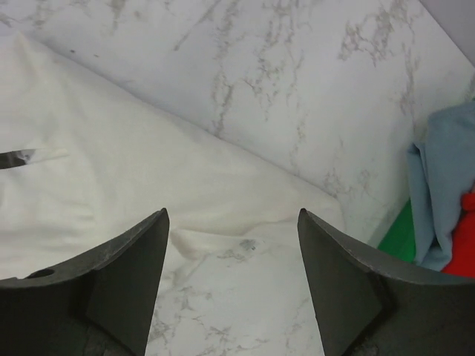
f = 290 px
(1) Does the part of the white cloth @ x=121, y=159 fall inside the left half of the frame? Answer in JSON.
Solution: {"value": "yes"}
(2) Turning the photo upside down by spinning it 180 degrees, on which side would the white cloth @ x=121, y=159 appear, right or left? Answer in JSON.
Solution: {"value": "right"}
